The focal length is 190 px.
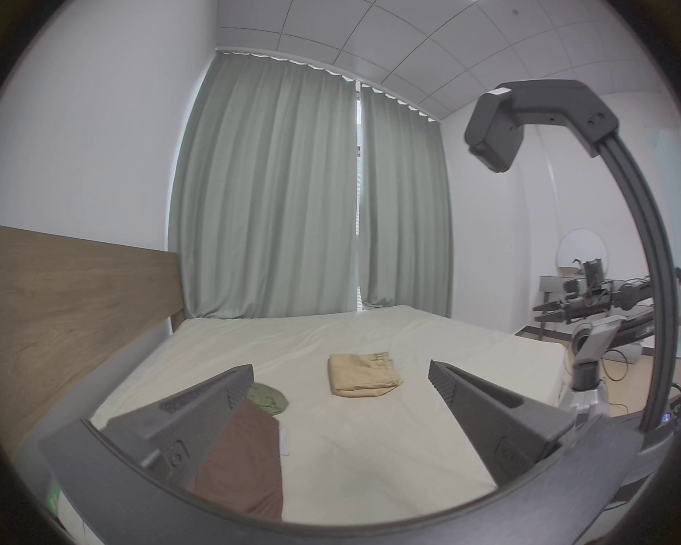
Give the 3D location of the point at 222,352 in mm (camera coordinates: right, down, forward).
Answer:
(-535, 366, 727)

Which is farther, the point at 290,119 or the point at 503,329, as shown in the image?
the point at 503,329

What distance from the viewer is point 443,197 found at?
6.911 ft

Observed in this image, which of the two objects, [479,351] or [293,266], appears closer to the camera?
[479,351]

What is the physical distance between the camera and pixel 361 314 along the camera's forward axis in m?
1.55

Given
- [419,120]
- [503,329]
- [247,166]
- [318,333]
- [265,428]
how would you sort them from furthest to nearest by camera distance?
1. [419,120]
2. [503,329]
3. [247,166]
4. [318,333]
5. [265,428]

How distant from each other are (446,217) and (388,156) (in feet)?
3.44

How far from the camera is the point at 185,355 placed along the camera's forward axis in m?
0.64

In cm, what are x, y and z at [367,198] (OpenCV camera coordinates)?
(24.7, -69.1, 167.7)

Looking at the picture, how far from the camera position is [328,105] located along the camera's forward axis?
1.48 meters

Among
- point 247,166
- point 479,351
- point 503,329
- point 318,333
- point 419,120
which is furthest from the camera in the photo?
point 419,120

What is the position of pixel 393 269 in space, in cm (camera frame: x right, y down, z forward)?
(52.9, -3.5, 184.4)

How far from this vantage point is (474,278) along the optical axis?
6.310ft

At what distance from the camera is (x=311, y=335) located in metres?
1.06

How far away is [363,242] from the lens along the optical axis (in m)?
1.69

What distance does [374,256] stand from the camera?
174.7cm

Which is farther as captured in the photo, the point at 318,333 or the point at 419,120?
the point at 419,120

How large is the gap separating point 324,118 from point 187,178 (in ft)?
4.29

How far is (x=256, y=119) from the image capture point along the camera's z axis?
1.22 meters

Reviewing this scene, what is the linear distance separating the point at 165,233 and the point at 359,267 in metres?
1.57

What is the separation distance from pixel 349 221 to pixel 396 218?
0.52 m

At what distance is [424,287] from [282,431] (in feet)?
6.54

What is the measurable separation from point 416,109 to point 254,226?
8.572 feet
